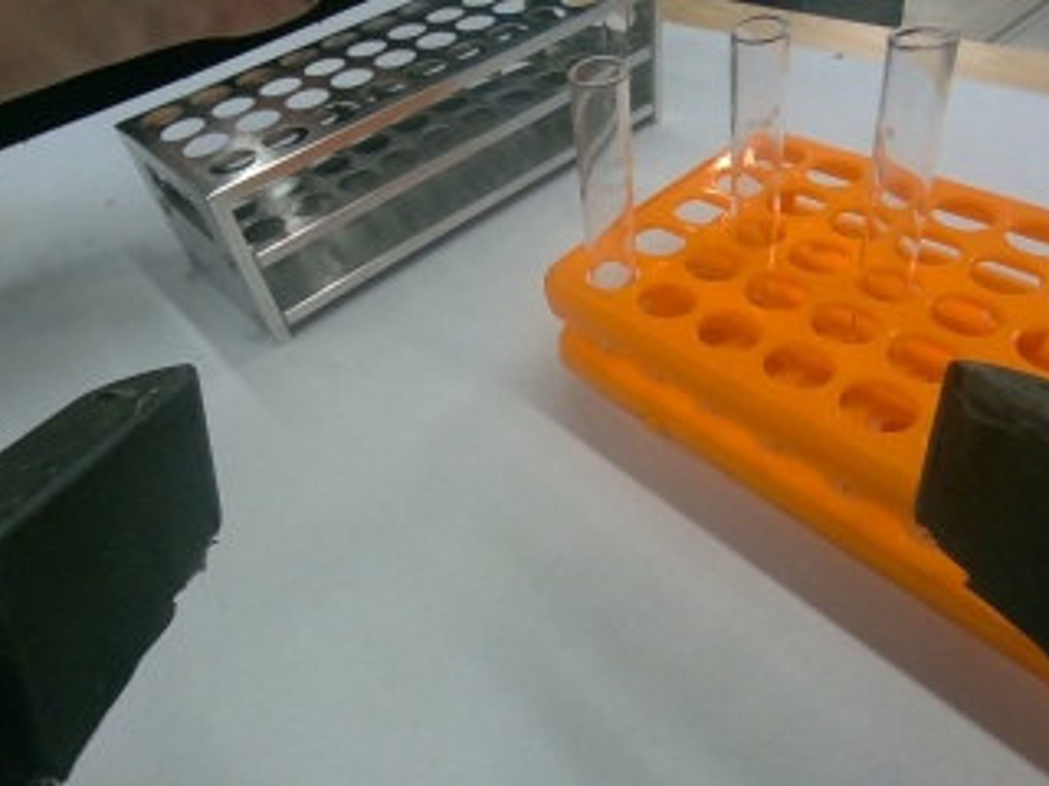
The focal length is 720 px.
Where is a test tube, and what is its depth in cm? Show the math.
Position in the image: (922, 47)
Endpoints: (873, 156), (935, 166)
Size in pixels = sqrt((935 - 873)^2 + (166 - 156)^2) = 63 px
Physical size: about 1.5 cm
Depth = focal length * physical size / size in pixels = 720 * 1.5 / 63 = 17.1 cm
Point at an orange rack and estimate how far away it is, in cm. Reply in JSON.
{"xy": [781, 368], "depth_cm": 19.6}
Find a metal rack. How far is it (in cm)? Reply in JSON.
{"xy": [342, 152], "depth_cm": 29.9}
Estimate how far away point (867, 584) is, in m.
0.194
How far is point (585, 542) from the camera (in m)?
0.216
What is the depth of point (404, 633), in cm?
20.3
